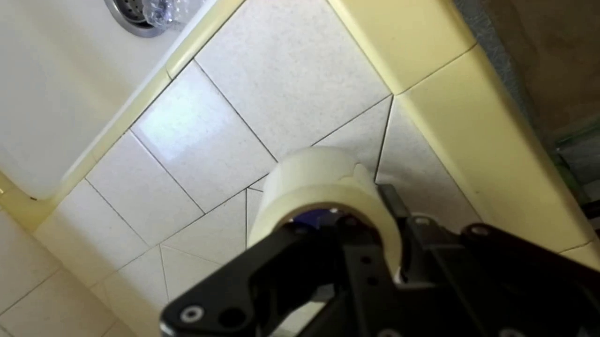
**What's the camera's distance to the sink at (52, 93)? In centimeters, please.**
45.5 centimeters

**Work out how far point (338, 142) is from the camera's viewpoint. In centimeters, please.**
25.4 centimeters

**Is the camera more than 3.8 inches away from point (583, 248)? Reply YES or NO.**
YES

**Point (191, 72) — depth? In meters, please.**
0.267 meters

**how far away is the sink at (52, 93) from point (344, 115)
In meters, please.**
0.423 meters

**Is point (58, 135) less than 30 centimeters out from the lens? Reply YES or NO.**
NO

